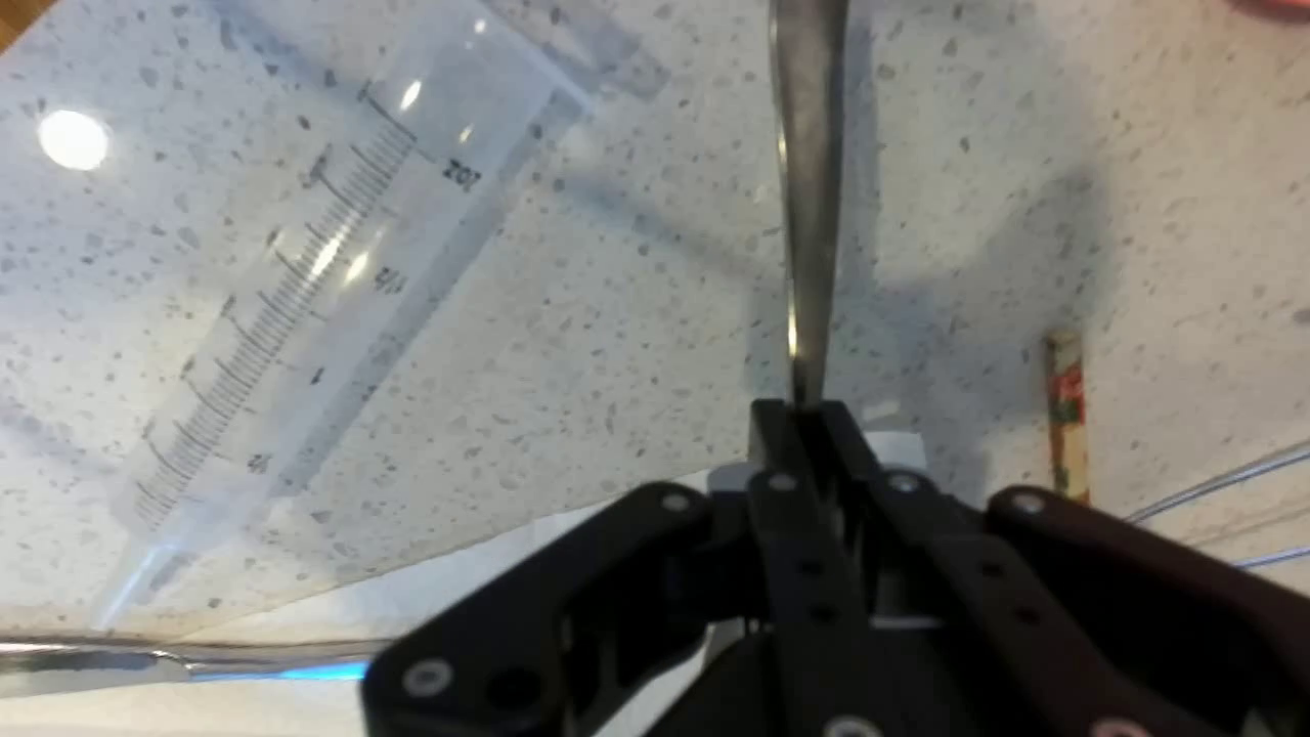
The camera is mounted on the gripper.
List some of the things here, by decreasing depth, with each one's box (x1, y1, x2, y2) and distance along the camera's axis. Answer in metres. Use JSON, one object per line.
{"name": "silver metal utensil", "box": [0, 636, 390, 698], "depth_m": 0.199}
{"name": "silver metal utensil", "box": [770, 0, 848, 406], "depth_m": 0.143}

